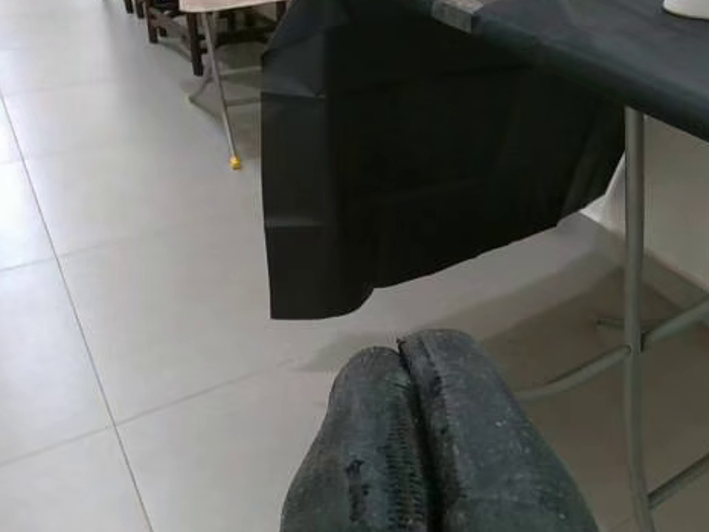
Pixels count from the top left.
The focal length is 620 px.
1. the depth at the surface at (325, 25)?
The depth of the surface at (325, 25) is 76.7 cm.
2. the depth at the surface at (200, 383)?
The depth of the surface at (200, 383) is 109.1 cm.
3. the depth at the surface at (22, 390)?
The depth of the surface at (22, 390) is 106.2 cm.
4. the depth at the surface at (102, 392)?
The depth of the surface at (102, 392) is 106.7 cm.
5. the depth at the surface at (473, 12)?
The depth of the surface at (473, 12) is 54.9 cm.
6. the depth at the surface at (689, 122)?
The depth of the surface at (689, 122) is 40.3 cm.
